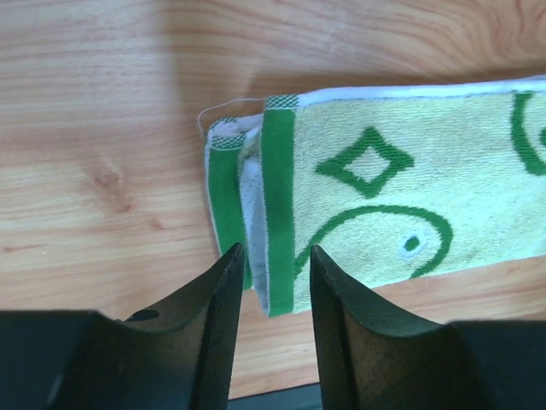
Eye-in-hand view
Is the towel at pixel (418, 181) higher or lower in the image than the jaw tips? Higher.
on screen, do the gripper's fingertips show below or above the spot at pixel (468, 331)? Above.
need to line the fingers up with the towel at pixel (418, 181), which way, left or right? Right.
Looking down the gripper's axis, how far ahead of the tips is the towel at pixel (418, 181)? ~4.3 centimeters.
